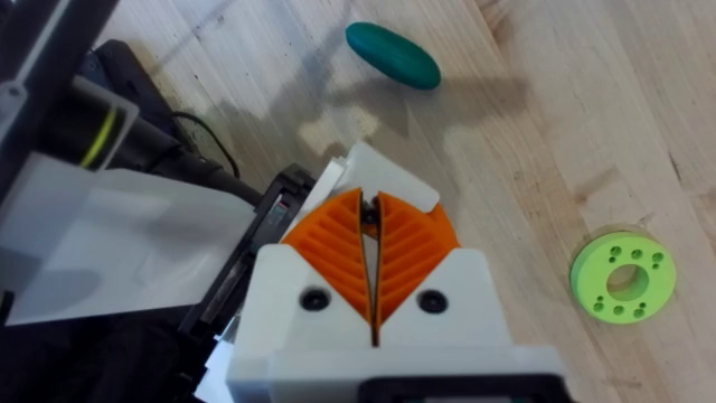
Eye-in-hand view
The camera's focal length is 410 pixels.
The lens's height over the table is 38 centimeters.
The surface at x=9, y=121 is 30 centimeters above the table.
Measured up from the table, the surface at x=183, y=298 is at 21 centimeters.
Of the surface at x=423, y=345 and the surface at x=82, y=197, the surface at x=82, y=197 is lower.
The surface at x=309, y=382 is 32 centimeters above the table.
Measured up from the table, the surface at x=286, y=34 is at 0 centimeters.
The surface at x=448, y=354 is 31 centimeters above the table.
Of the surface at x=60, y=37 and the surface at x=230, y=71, the surface at x=230, y=71 is lower.
